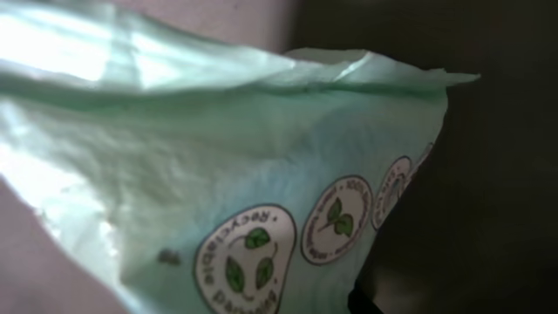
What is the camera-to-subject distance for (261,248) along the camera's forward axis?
0.061 metres

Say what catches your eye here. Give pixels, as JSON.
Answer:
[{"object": "pale green bag", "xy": [218, 174]}]
